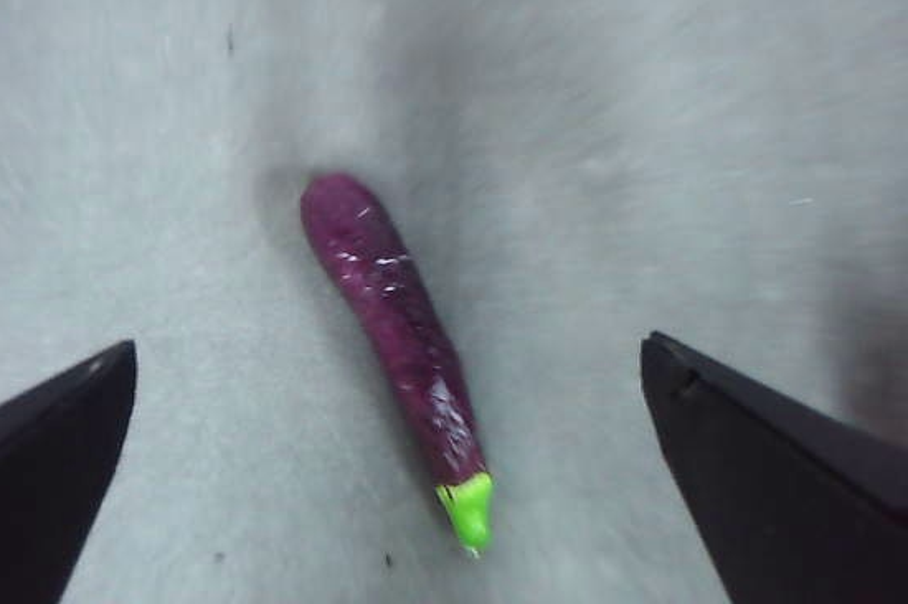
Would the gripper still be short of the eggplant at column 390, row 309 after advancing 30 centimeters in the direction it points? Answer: nope
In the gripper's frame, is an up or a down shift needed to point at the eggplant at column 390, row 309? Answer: down
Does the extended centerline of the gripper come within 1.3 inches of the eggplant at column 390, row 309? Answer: nope
